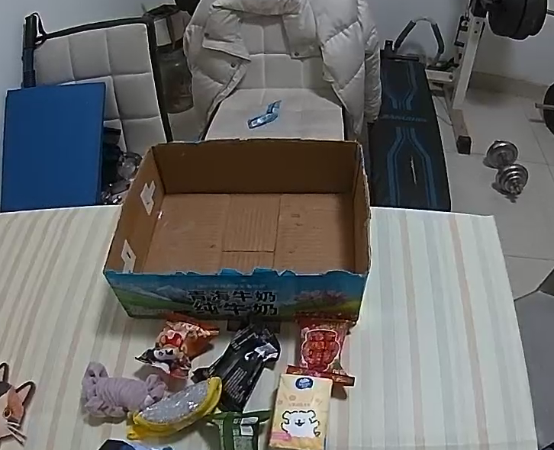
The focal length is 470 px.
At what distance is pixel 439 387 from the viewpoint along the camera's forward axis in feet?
1.819

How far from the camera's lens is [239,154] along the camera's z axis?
73.1cm

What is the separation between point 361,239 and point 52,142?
925 millimetres

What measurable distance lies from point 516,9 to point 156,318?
5.495 feet

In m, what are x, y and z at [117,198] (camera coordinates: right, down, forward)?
(-0.429, -0.081, 1.220)

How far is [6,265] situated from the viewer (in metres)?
0.728

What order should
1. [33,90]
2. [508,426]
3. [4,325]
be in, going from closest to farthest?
[508,426] < [4,325] < [33,90]

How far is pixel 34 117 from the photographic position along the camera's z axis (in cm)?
113.8

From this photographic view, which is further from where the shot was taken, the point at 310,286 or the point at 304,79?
the point at 304,79

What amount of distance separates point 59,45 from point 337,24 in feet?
2.644

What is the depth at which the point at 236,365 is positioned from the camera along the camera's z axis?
1.854ft

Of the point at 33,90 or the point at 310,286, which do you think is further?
the point at 33,90

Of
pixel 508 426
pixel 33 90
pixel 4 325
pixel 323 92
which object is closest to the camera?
pixel 508 426

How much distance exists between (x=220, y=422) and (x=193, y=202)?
1.272 ft

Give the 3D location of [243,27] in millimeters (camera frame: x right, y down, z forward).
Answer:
(-120, -621, 1392)

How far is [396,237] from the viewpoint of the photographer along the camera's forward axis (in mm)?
724

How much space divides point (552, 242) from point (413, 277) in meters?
1.209

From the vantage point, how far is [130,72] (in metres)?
1.201

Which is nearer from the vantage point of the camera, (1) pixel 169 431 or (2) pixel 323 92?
(1) pixel 169 431

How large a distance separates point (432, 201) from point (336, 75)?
1.751ft

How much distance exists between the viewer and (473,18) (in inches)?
67.96

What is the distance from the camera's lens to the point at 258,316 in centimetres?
61.0

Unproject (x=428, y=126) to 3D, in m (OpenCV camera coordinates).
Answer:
(0.572, -0.394, 1.745)
